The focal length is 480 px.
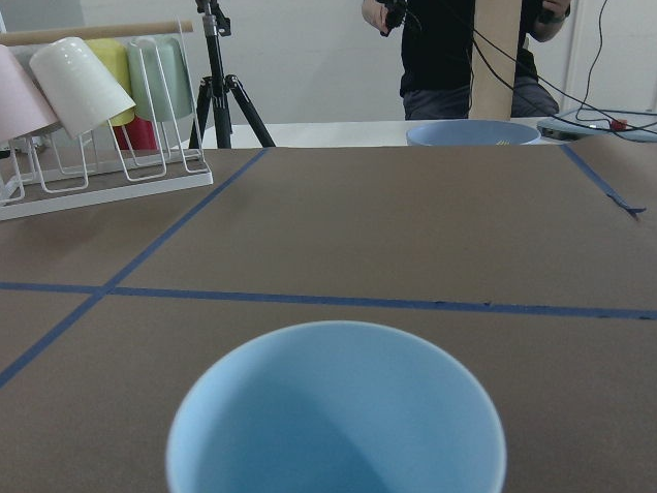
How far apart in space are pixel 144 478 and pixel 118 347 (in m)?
0.103

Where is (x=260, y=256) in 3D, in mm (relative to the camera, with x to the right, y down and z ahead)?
(-54, 8, 383)

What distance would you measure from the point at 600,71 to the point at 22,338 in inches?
104.04

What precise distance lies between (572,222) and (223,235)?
11.80 inches

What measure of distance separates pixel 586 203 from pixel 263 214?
0.299 metres

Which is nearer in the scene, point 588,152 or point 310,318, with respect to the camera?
point 310,318

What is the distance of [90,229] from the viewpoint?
0.454 m

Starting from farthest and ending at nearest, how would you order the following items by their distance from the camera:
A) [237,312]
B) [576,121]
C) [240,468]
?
1. [576,121]
2. [237,312]
3. [240,468]

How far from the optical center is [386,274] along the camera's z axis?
0.345 metres

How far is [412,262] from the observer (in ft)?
1.176

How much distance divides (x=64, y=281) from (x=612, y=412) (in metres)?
0.365

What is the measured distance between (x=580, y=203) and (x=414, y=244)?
0.175 m

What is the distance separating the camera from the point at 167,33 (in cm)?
54.0

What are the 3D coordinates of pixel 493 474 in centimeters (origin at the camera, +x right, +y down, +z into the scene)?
(3.6, 5.0, 10.4)

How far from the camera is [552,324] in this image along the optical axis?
0.918ft

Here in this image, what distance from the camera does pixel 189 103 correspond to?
0.571 metres

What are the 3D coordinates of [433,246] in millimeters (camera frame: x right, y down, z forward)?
(83, 0, 379)

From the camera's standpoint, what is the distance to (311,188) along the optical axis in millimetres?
523

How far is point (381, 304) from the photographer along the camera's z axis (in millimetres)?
310

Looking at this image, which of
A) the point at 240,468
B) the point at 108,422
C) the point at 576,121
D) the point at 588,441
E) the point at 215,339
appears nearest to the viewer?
the point at 240,468

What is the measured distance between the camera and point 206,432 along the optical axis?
12.6cm

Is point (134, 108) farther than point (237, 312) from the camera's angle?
Yes

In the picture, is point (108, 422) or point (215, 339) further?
point (215, 339)
